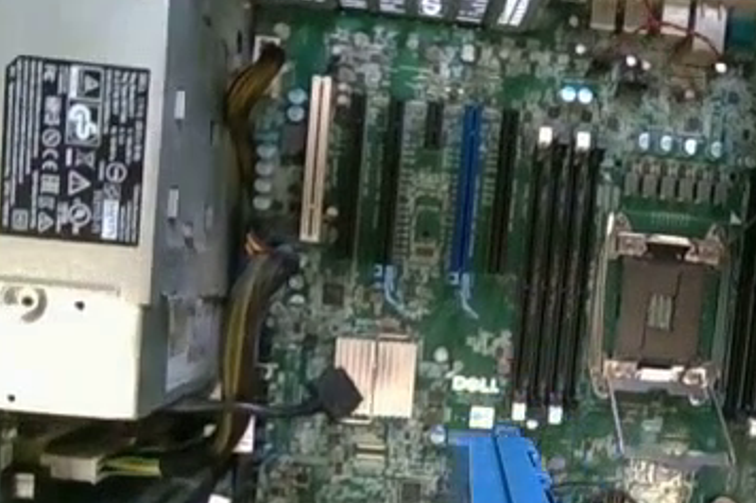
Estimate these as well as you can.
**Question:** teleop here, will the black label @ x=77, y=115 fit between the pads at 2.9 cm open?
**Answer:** Nope

